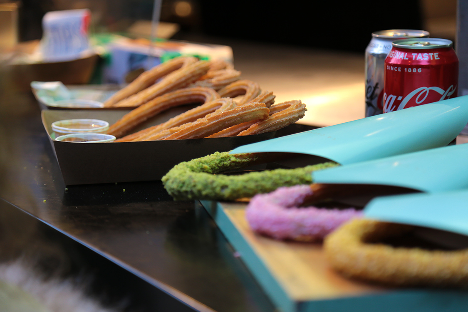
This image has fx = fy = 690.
Query: How long is the black paper food tray at pixel x=131, y=152?
Options: 20.2 centimeters | 31.2 centimeters
Result: 20.2 centimeters
Query: How long is the pile of churro at pixel x=210, y=97?
Options: 41.3 centimeters | 9.8 centimeters | 20.1 centimeters
Result: 20.1 centimeters
Query: Which one is farther, camera-wise: the pink sugar-coated churro ring or the black paper food tray at pixel x=131, y=152?
Options: the black paper food tray | the pink sugar-coated churro ring
Result: the black paper food tray
Query: Of the pile of churro at pixel x=210, y=97 and the red coca-cola can at pixel x=419, y=73, which is a longer way from the camera?
Options: the red coca-cola can | the pile of churro
Result: the pile of churro
